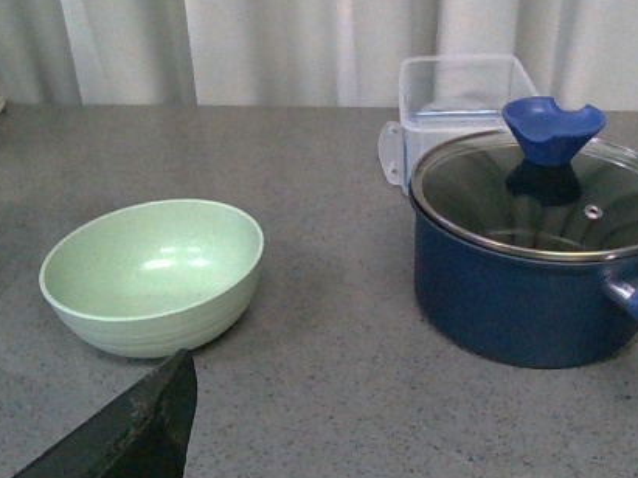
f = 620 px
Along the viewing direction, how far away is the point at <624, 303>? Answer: The point at <624, 303> is at a depth of 30.6 centimetres.
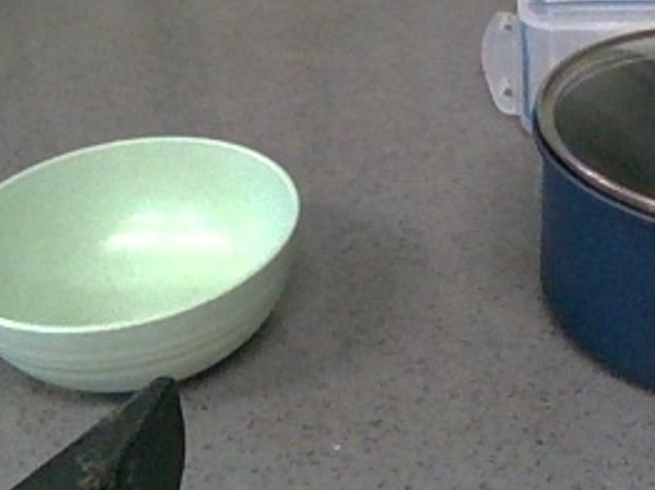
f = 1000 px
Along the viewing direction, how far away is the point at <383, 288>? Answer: The point at <383, 288> is at a depth of 44.2 centimetres.
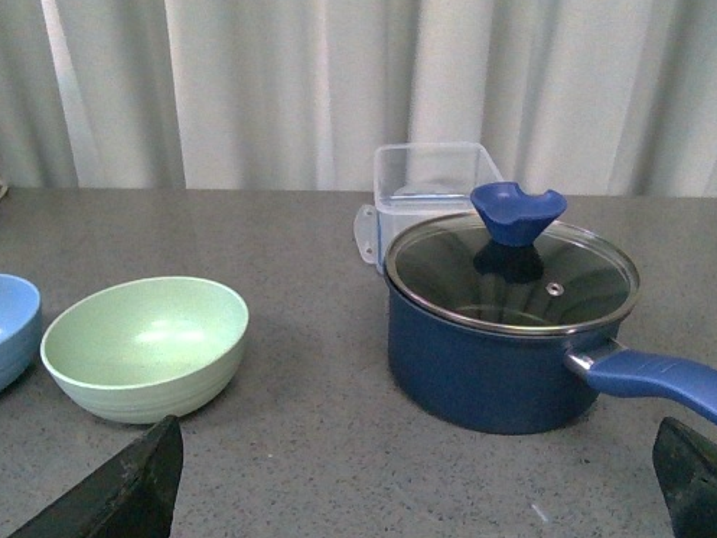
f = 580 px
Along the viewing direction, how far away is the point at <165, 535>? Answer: The point at <165, 535> is at a depth of 9.1 centimetres.
